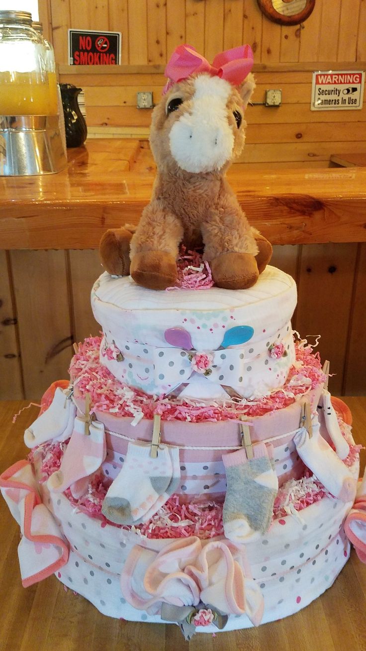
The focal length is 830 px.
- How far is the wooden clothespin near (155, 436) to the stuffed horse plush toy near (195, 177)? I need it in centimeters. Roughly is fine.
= 29
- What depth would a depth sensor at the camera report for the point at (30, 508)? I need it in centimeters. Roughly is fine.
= 100
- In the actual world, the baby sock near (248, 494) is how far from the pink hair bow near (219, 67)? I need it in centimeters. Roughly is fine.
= 46
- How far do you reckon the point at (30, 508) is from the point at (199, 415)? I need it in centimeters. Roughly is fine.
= 25
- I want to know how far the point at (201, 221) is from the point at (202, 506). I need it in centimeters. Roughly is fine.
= 32
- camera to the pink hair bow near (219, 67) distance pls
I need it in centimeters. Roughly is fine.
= 89
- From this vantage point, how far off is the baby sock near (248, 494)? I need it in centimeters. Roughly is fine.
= 90
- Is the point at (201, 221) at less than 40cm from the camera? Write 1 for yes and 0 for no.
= 0
